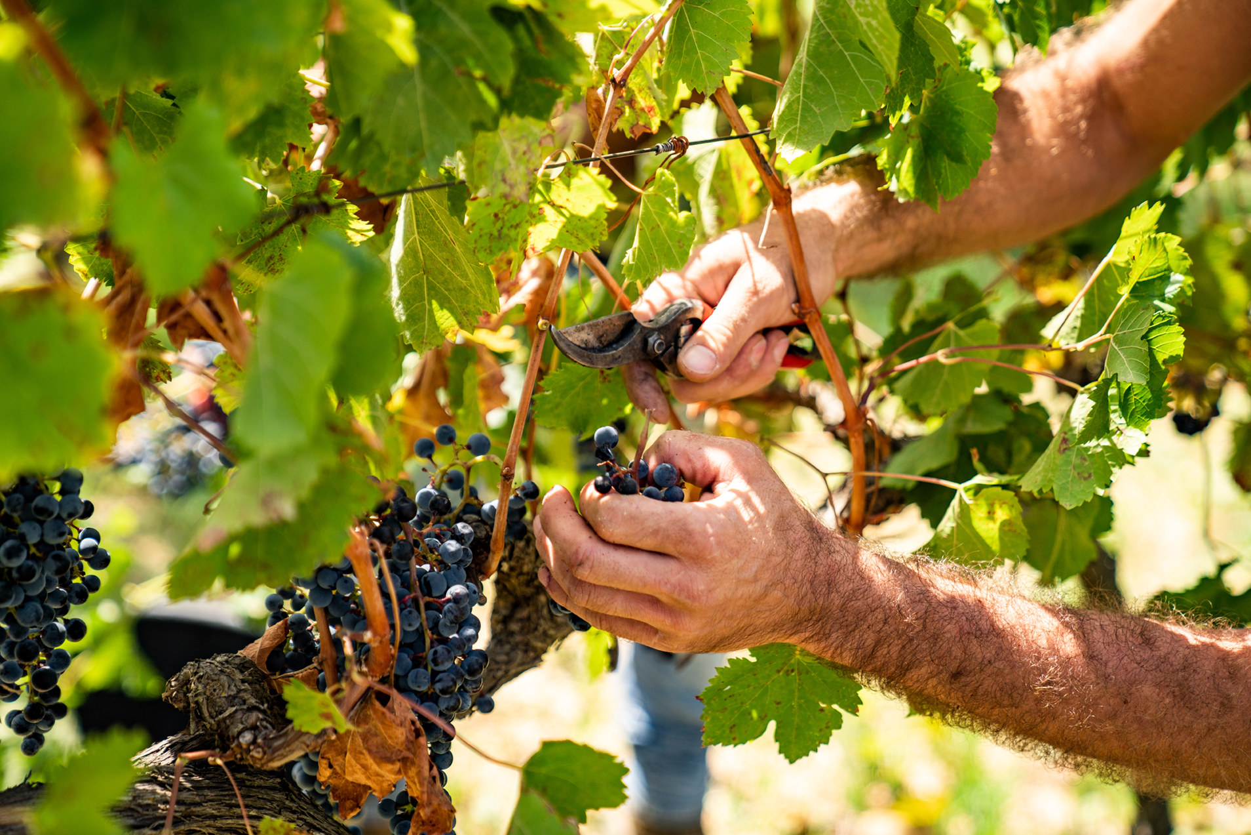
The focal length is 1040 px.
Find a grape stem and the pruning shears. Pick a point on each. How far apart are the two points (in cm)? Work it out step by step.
Grape stem: pixel (810, 312), depth ≈ 64.8 cm
Pruning shears: pixel (657, 340), depth ≈ 61.4 cm
Offset across the image ≈ 9.8 cm
Depth offset = 64.8 − 61.4 = 3.4 cm
Total distance = √(offset across the image² + depth offset²) = √(9.8² + 3.4²) = 10.4 cm
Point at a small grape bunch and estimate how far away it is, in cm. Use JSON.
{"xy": [633, 476], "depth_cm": 55.6}
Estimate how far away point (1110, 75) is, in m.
0.890
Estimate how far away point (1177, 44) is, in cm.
85.8
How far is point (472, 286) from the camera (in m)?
0.551
